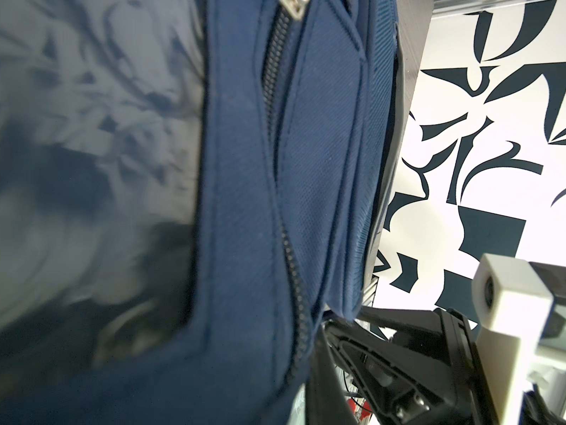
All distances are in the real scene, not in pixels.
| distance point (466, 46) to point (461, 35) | 3 centimeters |
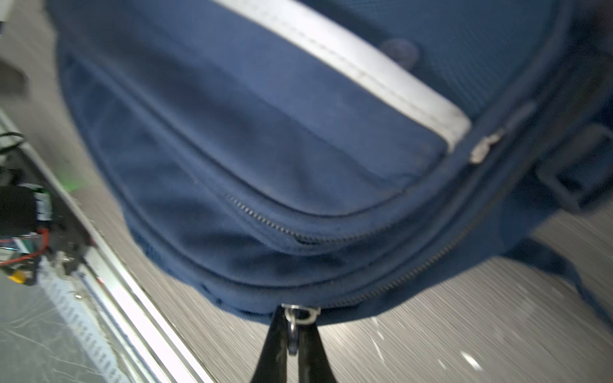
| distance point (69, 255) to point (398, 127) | 42 centimeters |
